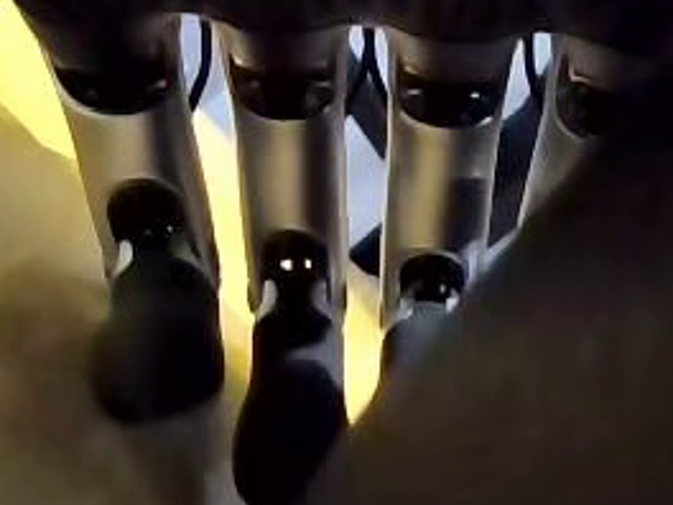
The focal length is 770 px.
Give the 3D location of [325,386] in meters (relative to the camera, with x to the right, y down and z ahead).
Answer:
(-0.002, 0.020, 0.113)

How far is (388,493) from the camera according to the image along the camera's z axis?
0.084 metres

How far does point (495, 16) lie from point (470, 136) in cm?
2.4

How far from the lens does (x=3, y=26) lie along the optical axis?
0.417ft

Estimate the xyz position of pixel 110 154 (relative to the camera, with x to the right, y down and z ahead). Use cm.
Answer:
(-2.5, -1.0, 9.6)

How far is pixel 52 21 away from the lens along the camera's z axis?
84 mm

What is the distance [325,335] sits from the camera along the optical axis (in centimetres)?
11.7

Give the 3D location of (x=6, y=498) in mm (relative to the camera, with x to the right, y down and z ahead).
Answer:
(-40, 30, 98)

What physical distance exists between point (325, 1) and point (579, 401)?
0.145ft

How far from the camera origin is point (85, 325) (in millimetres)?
103

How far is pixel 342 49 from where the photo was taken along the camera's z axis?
97 millimetres

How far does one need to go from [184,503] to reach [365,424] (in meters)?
0.035

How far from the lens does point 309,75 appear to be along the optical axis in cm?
9.5

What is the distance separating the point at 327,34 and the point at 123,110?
0.078ft

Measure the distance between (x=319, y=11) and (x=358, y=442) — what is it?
45mm

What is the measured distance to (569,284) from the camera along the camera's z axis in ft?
0.232

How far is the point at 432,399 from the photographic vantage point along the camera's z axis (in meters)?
0.081
